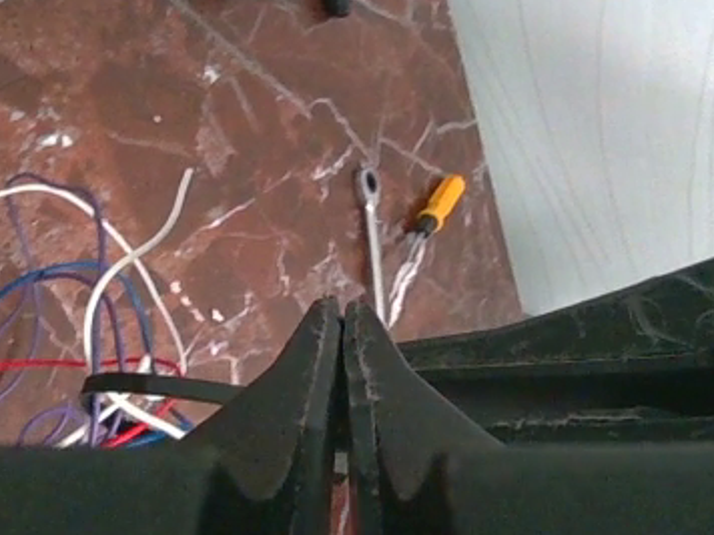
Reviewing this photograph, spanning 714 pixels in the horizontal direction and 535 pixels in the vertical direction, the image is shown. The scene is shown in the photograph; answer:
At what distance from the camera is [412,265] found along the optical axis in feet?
1.916

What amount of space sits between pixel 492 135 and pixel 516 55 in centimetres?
8.3

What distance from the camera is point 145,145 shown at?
0.371 m

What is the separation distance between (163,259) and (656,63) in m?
0.512

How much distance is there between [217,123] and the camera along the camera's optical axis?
416 mm

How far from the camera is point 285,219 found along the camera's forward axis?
460 mm

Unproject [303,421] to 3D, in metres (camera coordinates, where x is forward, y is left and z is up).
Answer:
(0.088, 0.006, -0.017)

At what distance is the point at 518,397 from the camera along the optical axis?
5.63 inches

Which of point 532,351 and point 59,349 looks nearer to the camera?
point 532,351

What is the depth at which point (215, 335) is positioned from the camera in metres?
0.400

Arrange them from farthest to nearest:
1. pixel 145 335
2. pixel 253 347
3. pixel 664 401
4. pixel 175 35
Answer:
pixel 253 347 > pixel 175 35 > pixel 145 335 > pixel 664 401

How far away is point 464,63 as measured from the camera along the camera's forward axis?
2.545ft

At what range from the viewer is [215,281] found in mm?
404

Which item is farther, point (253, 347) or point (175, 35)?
point (253, 347)

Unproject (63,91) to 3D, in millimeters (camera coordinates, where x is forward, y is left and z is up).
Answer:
(333, 128, 77)

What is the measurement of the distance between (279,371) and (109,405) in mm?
254

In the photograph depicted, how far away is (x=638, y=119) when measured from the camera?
71.6cm

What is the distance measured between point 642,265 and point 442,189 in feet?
0.843

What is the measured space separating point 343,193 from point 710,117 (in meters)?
0.372

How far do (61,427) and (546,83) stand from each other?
0.573m

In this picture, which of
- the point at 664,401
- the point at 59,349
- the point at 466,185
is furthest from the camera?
the point at 466,185

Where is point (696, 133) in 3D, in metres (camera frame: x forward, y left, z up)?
(0.696, -0.303, 0.120)

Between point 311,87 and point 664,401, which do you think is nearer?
point 664,401
